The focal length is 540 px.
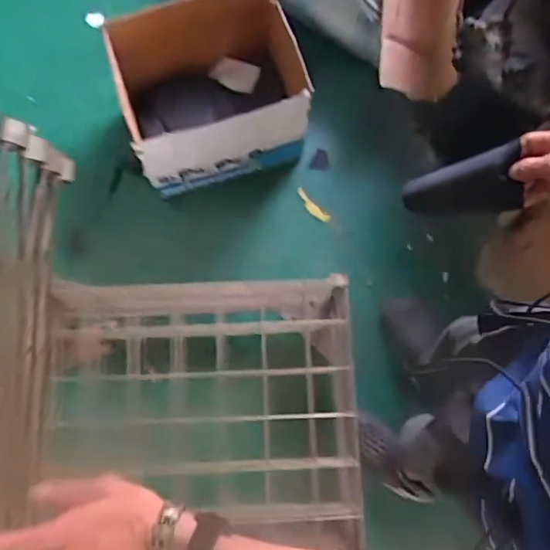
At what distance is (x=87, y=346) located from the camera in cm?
141.6

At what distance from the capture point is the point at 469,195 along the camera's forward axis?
0.715 metres

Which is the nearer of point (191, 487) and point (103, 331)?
point (191, 487)

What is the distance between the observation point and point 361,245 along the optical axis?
1549 mm

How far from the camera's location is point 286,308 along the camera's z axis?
1389 millimetres

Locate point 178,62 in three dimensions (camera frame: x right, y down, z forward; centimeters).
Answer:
(-26.9, -58.9, 149.2)

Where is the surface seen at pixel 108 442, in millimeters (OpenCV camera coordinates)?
(-365, 367, 1178)

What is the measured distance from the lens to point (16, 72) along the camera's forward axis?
160.5 centimetres

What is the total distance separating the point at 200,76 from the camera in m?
1.574

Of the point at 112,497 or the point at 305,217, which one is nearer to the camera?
the point at 112,497

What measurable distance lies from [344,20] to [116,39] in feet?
2.083

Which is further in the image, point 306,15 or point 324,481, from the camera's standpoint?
point 306,15

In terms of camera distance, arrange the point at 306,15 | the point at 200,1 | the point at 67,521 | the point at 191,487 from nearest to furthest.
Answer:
1. the point at 67,521
2. the point at 191,487
3. the point at 200,1
4. the point at 306,15

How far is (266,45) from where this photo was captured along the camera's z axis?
1539 mm

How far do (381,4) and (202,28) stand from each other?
1.605ft

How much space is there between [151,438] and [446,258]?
92.2cm

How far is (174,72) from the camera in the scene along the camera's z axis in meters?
1.512

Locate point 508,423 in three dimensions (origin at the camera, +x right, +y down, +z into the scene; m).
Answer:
(0.231, 0.147, 0.532)

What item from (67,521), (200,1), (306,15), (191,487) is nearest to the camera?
(67,521)

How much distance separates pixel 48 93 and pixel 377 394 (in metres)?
1.304

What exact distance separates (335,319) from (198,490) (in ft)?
1.616

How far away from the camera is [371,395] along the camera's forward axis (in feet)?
4.530

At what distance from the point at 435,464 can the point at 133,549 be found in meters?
0.381
